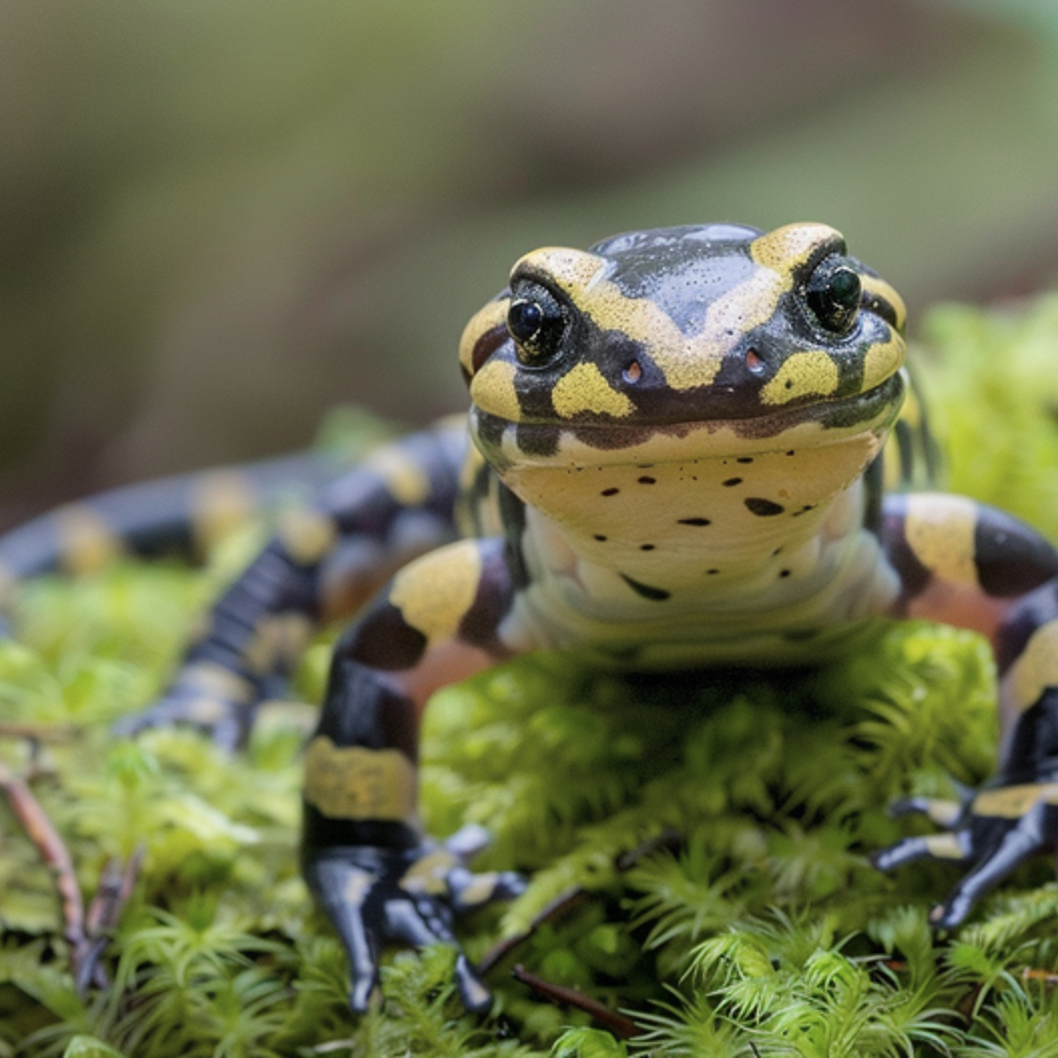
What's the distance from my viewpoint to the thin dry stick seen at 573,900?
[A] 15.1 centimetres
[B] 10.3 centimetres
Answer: [B]
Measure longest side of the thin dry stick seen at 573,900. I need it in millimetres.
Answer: 12 millimetres
